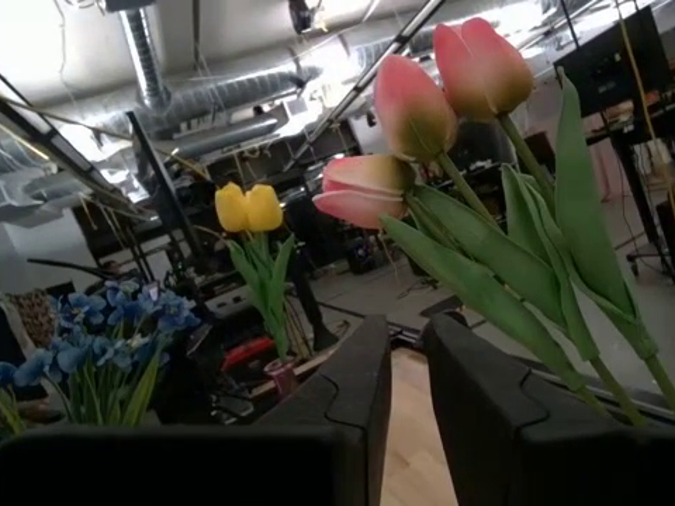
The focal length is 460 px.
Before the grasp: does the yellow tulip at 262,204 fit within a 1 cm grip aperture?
Nope.

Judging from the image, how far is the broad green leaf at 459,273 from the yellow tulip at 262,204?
31.1 cm or so.

